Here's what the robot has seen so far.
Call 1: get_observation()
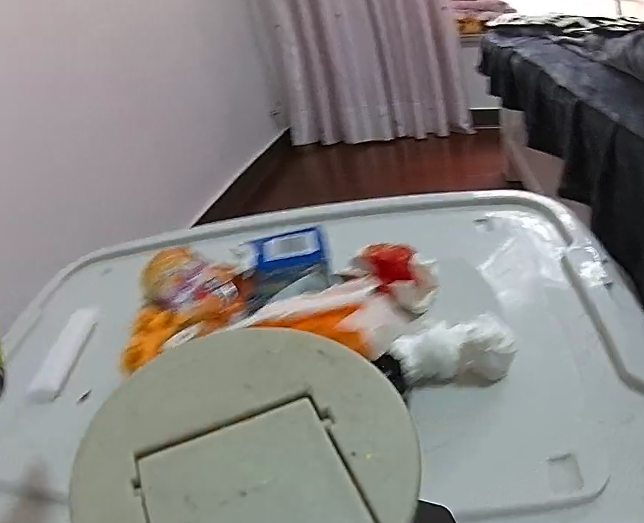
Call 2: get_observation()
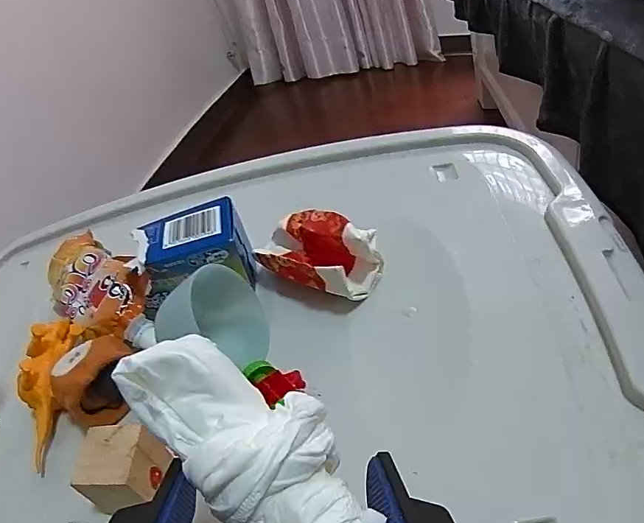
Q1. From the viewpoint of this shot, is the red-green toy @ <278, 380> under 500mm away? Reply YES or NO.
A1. YES

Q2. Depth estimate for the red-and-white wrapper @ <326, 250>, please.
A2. 279mm

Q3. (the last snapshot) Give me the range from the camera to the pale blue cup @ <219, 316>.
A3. 251mm

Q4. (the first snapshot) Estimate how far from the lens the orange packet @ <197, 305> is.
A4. 362mm

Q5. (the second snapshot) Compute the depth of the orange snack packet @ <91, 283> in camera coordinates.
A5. 296mm

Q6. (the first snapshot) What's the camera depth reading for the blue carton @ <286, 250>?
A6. 365mm

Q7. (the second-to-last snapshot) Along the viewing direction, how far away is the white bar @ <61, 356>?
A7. 376mm

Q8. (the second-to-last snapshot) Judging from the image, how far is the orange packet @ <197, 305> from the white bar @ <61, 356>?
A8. 155mm

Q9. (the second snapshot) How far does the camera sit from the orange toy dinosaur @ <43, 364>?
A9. 257mm

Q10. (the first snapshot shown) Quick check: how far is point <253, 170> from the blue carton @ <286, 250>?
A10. 1468mm

